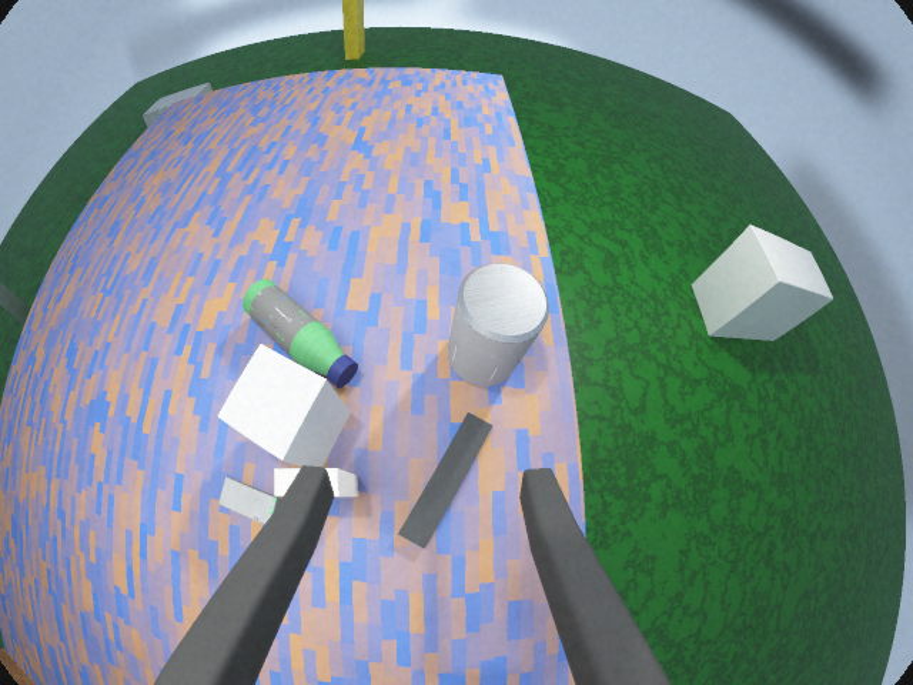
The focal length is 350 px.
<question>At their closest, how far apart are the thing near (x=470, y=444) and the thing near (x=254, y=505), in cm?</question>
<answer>11.7</answer>
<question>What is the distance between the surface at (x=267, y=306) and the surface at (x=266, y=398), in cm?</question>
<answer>13.0</answer>
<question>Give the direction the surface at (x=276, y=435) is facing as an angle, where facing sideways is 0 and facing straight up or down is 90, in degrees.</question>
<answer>90</answer>
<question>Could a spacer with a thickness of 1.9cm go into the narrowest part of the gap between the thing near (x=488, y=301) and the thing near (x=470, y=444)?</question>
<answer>Yes.</answer>
